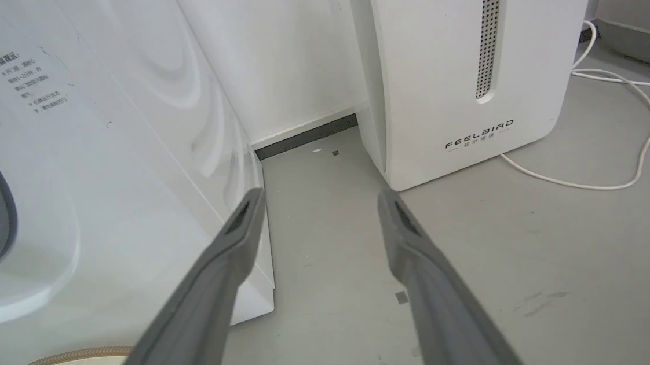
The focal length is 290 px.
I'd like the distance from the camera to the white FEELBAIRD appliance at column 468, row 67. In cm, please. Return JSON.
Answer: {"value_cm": 45.9}
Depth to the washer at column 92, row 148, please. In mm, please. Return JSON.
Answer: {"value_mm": 245}
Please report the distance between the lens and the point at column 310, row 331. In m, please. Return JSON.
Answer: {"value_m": 0.485}
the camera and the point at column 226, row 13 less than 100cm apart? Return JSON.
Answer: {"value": true}
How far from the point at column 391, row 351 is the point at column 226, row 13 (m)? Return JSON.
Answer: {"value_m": 0.752}
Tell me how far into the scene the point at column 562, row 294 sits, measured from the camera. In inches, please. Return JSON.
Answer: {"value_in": 16.7}
